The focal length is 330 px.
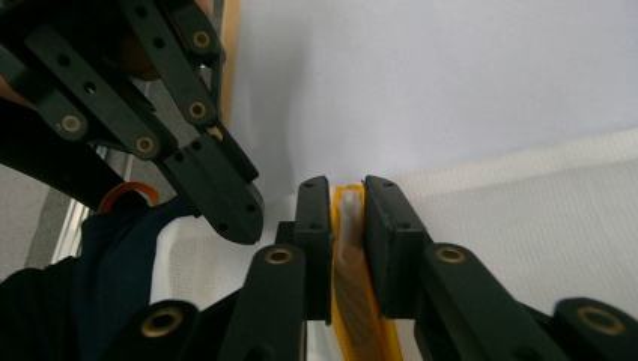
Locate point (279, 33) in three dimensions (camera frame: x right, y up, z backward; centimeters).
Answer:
(-2.2, 8.1, -18.0)

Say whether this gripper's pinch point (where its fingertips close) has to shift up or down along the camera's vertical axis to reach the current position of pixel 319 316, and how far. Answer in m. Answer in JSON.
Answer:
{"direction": "down", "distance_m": 0.022}

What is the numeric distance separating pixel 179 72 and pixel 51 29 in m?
0.037

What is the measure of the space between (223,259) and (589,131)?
0.146m

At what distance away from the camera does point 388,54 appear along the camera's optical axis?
0.156 m

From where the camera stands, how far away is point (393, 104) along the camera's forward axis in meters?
0.144

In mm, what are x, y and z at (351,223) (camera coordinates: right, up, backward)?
(9, -12, -92)

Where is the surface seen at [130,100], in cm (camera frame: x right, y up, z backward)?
(-6.2, 2.6, -10.7)

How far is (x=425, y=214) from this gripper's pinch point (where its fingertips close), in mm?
28

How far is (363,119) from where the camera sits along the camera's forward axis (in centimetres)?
14.4

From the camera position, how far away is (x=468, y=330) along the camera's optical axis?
47mm

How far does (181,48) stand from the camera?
104mm

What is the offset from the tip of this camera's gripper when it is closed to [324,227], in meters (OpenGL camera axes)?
(-0.008, -0.003, 0.045)

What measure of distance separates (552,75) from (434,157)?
0.061m

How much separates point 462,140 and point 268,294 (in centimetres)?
10.6

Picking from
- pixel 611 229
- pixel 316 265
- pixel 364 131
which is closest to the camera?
pixel 316 265

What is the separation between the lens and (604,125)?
0.120 meters

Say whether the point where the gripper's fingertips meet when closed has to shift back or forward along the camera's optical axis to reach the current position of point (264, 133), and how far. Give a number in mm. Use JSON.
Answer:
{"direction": "forward", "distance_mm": 41}

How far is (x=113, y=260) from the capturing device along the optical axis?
0.202 meters

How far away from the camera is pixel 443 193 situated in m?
0.114

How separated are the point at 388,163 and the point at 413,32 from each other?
0.073m

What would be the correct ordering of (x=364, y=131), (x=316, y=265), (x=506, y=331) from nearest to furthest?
(x=506, y=331) → (x=316, y=265) → (x=364, y=131)

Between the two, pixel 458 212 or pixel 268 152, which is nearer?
pixel 458 212

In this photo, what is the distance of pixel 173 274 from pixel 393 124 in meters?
0.110

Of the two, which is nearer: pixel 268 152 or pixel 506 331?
pixel 506 331

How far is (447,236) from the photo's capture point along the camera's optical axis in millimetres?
108

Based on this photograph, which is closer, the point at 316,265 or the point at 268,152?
the point at 316,265
